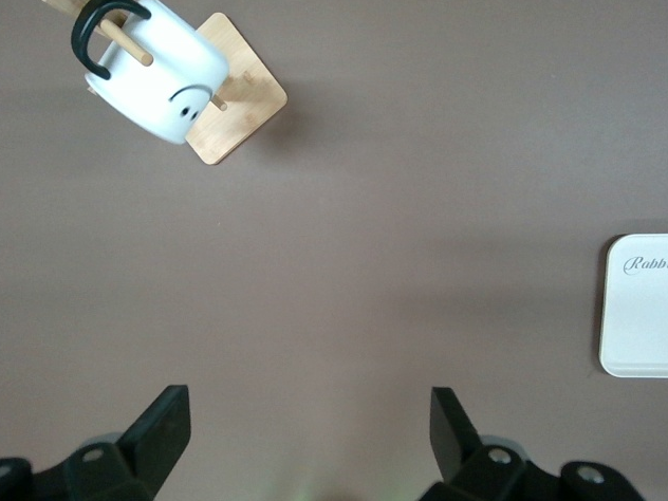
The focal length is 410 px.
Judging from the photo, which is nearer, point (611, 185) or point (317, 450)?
point (611, 185)

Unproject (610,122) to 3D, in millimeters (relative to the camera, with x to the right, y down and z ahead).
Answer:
(393, -183, 576)

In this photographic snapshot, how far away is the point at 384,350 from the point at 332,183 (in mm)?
275

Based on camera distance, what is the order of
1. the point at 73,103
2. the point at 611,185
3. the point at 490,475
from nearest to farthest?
the point at 490,475, the point at 611,185, the point at 73,103

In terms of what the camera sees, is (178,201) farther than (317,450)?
No

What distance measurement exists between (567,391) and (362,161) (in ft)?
1.586

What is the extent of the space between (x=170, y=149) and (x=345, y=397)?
1.583ft

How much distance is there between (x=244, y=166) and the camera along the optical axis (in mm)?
628

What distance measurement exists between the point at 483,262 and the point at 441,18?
1.170ft

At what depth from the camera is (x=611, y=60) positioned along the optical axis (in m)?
0.565

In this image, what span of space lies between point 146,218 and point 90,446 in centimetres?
60.0

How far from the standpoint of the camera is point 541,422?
2.127 feet

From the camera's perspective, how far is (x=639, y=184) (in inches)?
23.03

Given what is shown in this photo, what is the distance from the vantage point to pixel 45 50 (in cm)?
62.7

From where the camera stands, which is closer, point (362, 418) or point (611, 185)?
point (611, 185)

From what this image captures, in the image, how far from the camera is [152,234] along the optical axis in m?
0.655

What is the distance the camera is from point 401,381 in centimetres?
65.7

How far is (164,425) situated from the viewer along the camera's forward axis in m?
0.130

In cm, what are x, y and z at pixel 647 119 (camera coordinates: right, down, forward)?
(44.2, -18.4, 57.2)

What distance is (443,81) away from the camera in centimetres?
58.7

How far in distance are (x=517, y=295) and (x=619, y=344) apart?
0.172m

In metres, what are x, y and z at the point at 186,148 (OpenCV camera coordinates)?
(-0.227, -0.157, 0.631)

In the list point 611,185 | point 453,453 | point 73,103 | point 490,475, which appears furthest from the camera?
point 73,103
